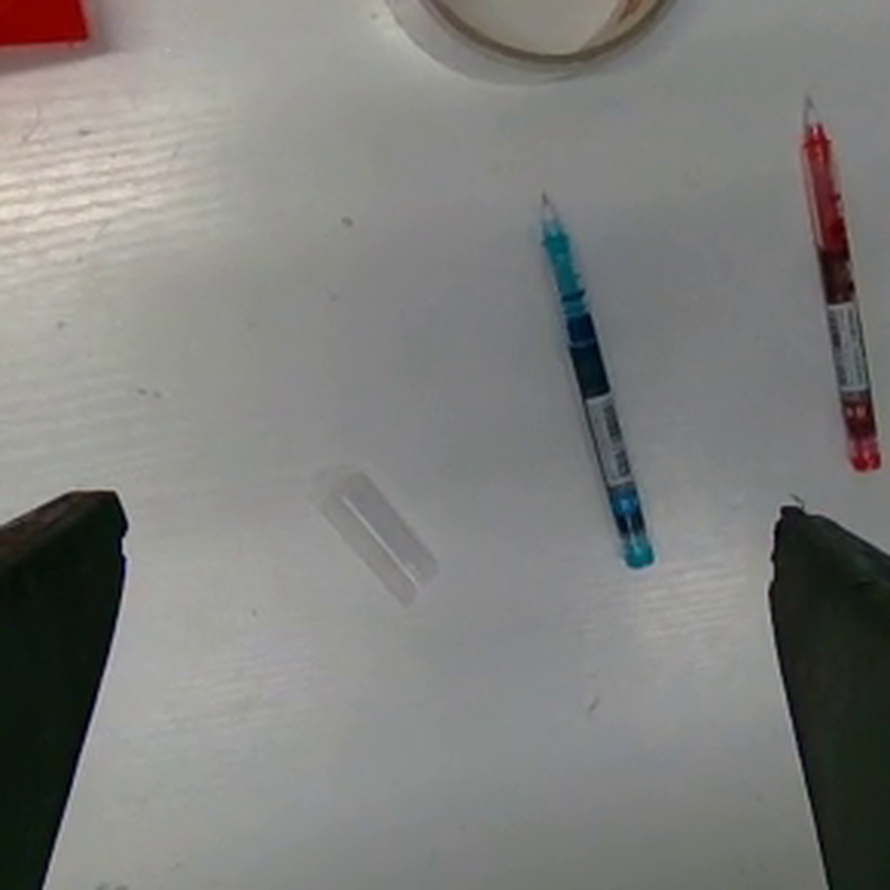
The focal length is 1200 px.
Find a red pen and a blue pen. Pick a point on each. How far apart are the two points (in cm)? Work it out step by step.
Red pen: pixel (824, 184), depth ≈ 38.1 cm
Blue pen: pixel (598, 406), depth ≈ 37.6 cm
Gap across the image ≈ 10.1 cm
Depth gap = 38.1 - 37.6 = 0.5 cm
Straight-line distance = sqrt(gap across the image^2 + depth gap^2) = sqrt(10.1^2 + 0.5^2) = 10.1 cm
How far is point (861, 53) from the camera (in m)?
0.38
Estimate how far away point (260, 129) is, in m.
0.35
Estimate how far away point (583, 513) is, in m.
0.39
